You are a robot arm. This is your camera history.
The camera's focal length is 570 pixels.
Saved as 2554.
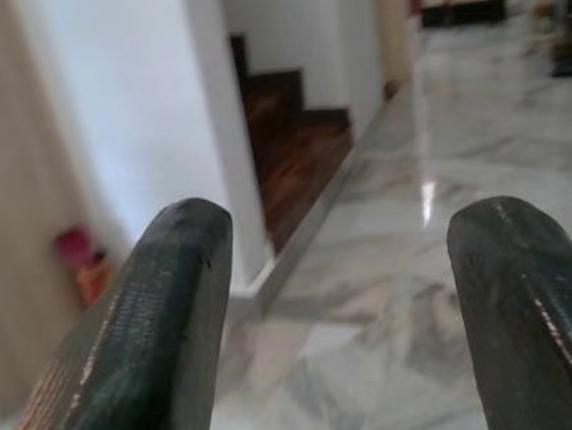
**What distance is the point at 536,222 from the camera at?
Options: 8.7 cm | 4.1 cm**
8.7 cm

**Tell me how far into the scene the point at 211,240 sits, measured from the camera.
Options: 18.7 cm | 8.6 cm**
8.6 cm

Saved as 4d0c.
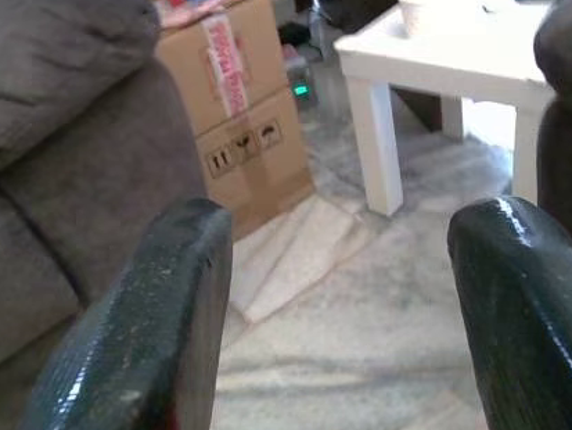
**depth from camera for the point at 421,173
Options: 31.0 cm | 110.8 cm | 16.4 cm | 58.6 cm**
110.8 cm

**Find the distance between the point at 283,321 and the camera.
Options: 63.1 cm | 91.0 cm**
91.0 cm

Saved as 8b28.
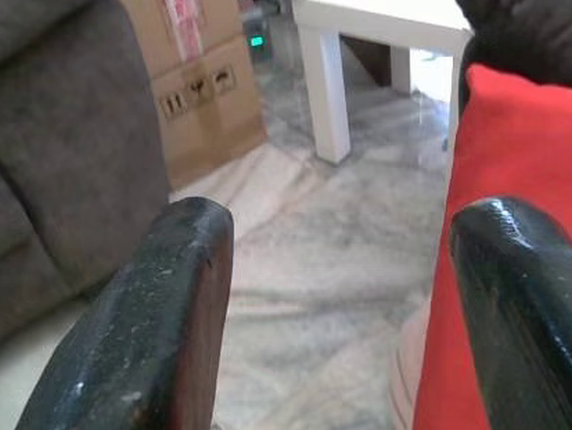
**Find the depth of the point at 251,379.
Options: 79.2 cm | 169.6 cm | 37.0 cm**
79.2 cm

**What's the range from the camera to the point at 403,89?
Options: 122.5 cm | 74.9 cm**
122.5 cm

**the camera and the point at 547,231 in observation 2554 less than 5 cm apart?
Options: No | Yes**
No

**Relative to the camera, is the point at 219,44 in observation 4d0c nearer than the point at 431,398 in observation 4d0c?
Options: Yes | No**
No

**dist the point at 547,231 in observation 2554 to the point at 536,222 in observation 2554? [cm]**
0.4 cm

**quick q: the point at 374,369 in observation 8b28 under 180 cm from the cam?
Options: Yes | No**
Yes

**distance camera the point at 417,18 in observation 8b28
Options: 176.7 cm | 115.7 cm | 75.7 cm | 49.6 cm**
75.7 cm

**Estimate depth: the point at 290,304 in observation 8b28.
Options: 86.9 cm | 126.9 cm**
86.9 cm

